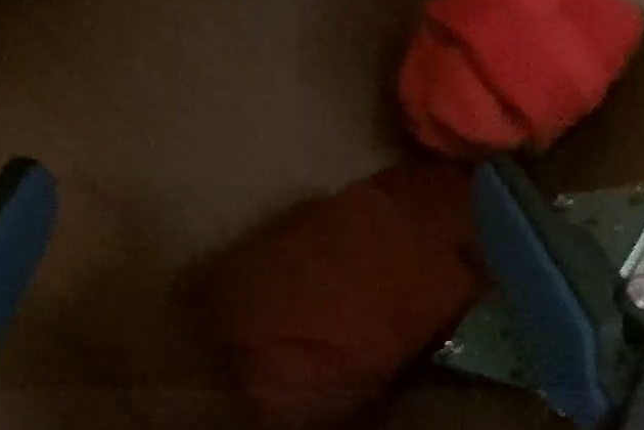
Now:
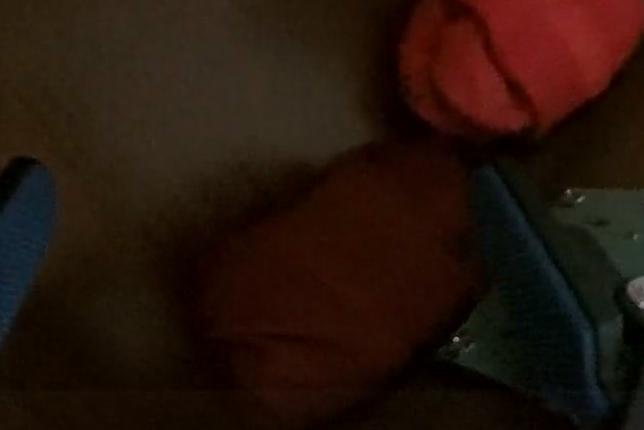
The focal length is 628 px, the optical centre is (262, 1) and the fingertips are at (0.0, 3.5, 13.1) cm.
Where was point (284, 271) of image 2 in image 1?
[282, 276]
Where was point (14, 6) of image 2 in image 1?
[39, 55]
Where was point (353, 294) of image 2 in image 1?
[346, 295]
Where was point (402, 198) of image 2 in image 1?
[405, 211]
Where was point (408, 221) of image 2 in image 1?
[410, 229]
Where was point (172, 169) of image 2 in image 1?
[186, 194]
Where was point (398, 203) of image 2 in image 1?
[391, 214]
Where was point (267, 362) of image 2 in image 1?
[268, 364]
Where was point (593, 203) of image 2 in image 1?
[583, 203]
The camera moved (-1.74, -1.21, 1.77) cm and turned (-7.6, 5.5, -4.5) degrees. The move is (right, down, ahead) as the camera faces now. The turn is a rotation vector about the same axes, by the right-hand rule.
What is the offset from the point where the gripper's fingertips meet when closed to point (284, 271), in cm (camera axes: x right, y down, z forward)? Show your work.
In image 1: (282, 276)
Lens distortion: large, but it mostly cancels out here
Without the rotation = (282, 276) rotated by (7.6, -5.5, 4.5) degrees = (205, 181)
Disparity in y = 181 - 271 = -90 px
Pixels from centre = 181 - 1 = 180 px
Depth = (focal length * move down - pixels from centre * move ahead) / disparity = (628 * (-1.21) - 180 * 1.77) / (-90) = (-759.88 - 318.6) / (-90) = -1078.48 / (-90) = 12.0 cm
Right of the camera ≈ 0.5 cm
Down from the camera ≈ 5.5 cm
Offset = (right, down, depth) - fingertips = (0.5, 5.5, 12.0) - (0.0, 3.5, 13.1) = (0.5, 2.0, -1.1) cm
Would the fingertips close on that exact spot? maybe
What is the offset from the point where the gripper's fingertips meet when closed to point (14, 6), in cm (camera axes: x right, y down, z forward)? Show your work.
In image 1: (39, 55)
Lens distortion: large, but it mostly cancels out here
Without the rotation = (39, 55) rotated by (7.6, -5.5, 4.5) degrees = (-32, -49)
Disparity in y = -49 - 6 = -55 px
Pixels from centre = -49 - 1 = -50 px
Depth = (focal length * move down - pixels from centre * move ahead) / disparity = (628 * (-1.21) - (-50) * 1.77) / (-55) = (-759.88 - (-88.5)) / (-55) = -671.38 / (-55) = 12.2 cm
Right of the camera ≈ -5.1 cm
Down from the camera ≈ 0.1 cm
Offset = (right, down, depth) - fingertips = (-5.1, 0.1, 12.2) - (0.0, 3.5, 13.1) = (-5.1, -3.4, -0.9) cm
Would the fingertips close on that exact spot? no
